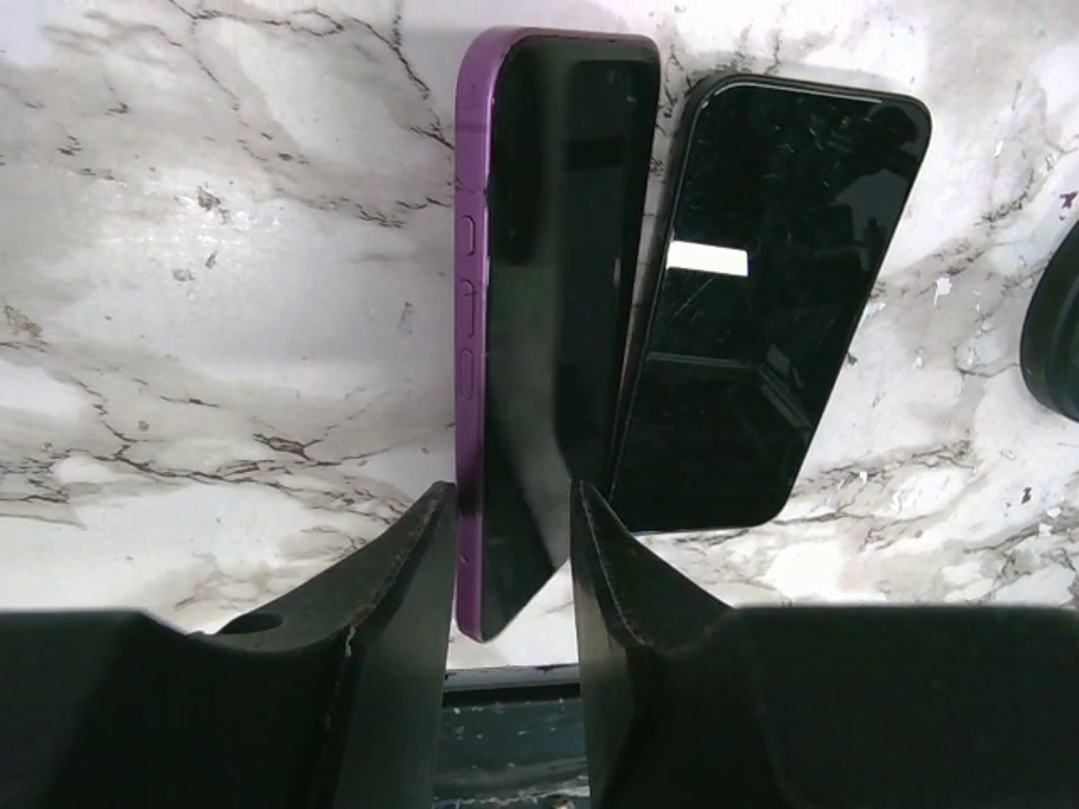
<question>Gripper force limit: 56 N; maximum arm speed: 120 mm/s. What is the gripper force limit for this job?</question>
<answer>56 N</answer>
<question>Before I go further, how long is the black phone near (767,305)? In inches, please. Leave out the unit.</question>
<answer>5.7</answer>
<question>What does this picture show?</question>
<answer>Two smartphones lie side by side on a marble-patterned surface, with dark gripper fingers reaching in from the bottom edge.</answer>
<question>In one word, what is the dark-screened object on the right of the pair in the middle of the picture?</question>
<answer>Phone</answer>
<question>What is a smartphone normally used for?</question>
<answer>It is used for calling, messaging and running apps.</answer>
